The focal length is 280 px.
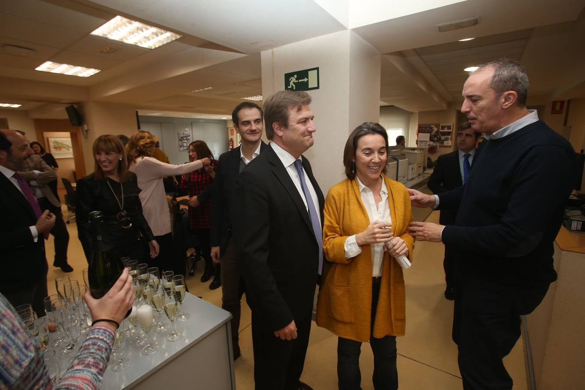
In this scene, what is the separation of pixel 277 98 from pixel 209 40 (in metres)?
1.49

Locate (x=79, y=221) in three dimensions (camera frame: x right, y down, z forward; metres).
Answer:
(-1.49, 0.18, 1.97)

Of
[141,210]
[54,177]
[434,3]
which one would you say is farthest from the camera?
[54,177]

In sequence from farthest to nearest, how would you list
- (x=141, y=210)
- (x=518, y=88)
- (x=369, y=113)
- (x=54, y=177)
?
(x=54, y=177) > (x=369, y=113) > (x=141, y=210) > (x=518, y=88)

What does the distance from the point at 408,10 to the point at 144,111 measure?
1094 cm

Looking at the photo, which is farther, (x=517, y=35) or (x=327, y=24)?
(x=517, y=35)

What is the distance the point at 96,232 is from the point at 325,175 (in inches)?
73.4

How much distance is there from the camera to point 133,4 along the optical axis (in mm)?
1798

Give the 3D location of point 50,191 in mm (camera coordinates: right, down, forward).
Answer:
(-2686, -36, 3119)

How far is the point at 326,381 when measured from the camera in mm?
1975

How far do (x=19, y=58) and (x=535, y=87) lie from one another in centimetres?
981

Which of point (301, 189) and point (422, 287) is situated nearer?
point (301, 189)

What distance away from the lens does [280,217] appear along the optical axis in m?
1.28

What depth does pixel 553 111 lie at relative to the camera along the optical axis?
768 centimetres

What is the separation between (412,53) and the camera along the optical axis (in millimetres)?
4078

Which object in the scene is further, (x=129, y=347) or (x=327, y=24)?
(x=327, y=24)

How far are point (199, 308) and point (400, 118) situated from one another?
1129 centimetres

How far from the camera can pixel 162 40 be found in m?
3.67

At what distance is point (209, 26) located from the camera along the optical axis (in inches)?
84.1

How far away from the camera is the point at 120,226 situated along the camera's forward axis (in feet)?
6.82

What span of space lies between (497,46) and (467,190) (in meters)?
3.84

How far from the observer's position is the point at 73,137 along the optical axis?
10766 mm

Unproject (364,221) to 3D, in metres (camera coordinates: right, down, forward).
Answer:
(0.36, 0.14, 1.43)
